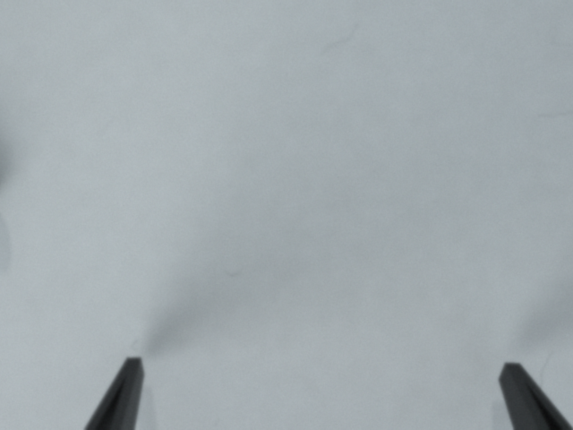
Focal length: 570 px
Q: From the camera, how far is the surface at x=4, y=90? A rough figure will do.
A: 9 centimeters.
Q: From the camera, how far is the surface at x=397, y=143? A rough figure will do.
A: 10 centimeters.
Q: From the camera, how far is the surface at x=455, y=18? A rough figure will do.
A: 9 centimeters.
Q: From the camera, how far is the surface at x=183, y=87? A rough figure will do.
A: 9 centimeters.
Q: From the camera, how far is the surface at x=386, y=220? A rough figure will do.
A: 10 centimeters.
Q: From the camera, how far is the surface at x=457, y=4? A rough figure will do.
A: 9 centimeters.
